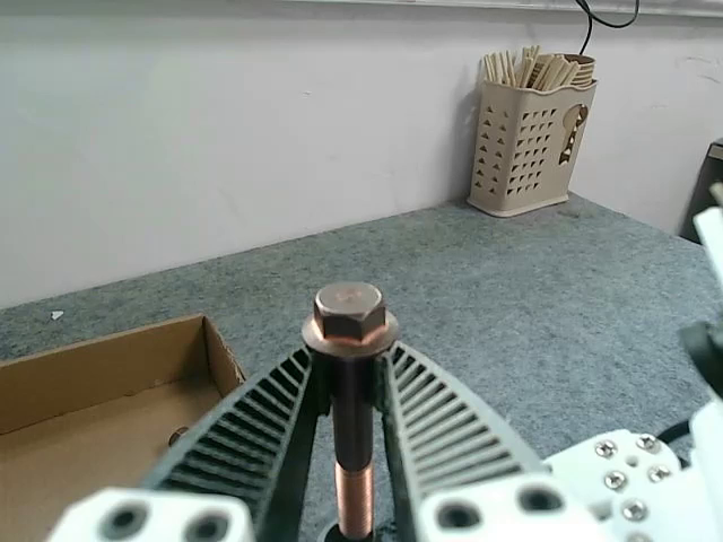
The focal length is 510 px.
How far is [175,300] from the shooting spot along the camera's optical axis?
0.45 meters

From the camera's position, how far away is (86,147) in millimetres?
413

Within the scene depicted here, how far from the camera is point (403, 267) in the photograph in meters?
0.53

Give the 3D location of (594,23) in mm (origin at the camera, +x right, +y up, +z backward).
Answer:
(329, 352, -722)

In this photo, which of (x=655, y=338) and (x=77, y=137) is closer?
(x=77, y=137)

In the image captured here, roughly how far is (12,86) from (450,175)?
19.30 inches

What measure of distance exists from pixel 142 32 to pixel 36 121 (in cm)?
10.6

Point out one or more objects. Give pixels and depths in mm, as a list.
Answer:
- bolt (350, 322): 110 mm

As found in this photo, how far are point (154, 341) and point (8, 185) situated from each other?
183 mm

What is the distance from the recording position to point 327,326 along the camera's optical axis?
11.4cm

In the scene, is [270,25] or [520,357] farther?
[270,25]

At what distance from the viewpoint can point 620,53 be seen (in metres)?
0.79

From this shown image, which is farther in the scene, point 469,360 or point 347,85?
point 347,85

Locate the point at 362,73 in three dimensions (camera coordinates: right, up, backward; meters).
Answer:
(0.000, 0.209, -0.540)

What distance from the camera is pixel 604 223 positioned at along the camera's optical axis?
26.82 inches

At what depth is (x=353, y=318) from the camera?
0.11m

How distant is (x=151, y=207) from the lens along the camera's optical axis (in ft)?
1.53

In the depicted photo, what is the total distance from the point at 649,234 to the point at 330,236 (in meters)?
0.41
